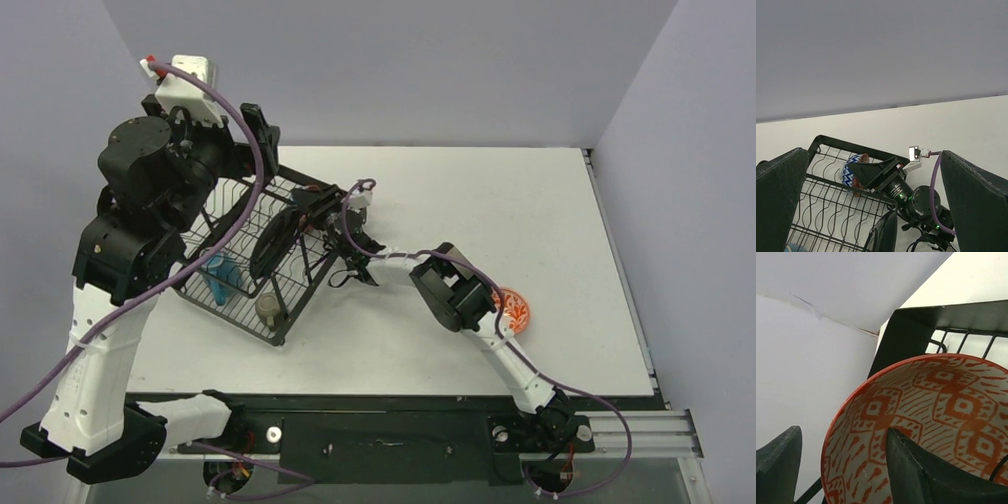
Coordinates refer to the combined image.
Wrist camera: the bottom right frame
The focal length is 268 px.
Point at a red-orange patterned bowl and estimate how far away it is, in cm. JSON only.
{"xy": [934, 412], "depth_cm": 15.1}
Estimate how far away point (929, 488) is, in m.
0.07
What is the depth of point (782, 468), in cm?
10.6
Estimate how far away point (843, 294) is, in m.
0.49
